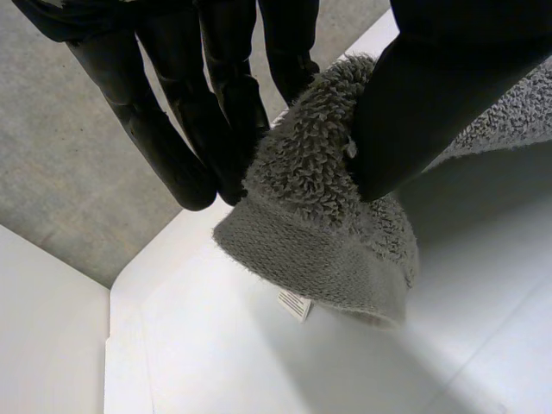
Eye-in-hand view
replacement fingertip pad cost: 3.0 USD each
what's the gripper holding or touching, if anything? a fluffy grey cloth
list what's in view black robot hand, grey fluffy cloth, small white label, white surface, grey floor
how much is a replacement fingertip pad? A replacement fingertip pad costs 3.0 USD.
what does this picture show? A black robotic hand has hold of a fluffy grey cloth above a white surface, with a grey floor beyond it.
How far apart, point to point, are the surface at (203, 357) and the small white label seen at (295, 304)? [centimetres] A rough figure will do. Roughly 12 cm.
